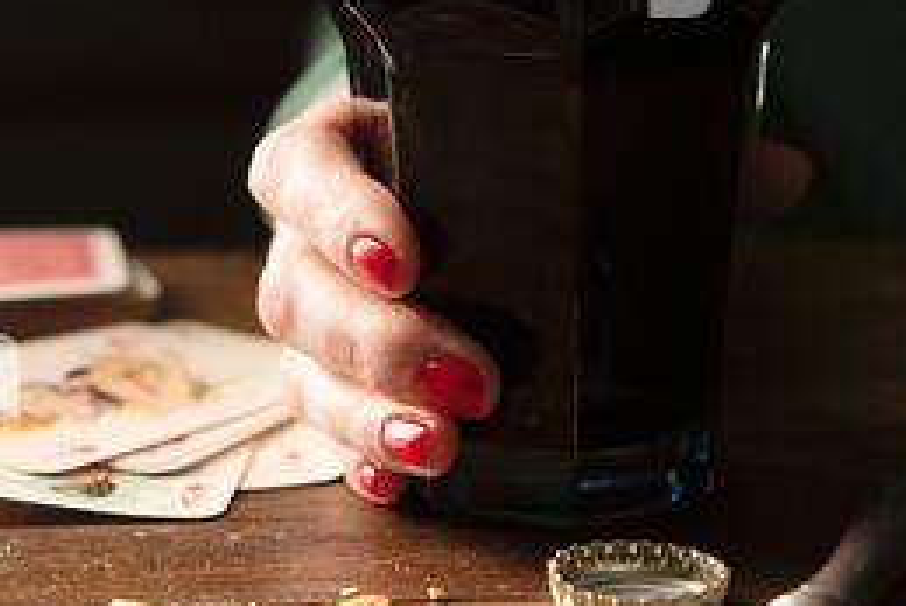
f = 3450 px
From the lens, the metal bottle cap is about 23.3 inches away.
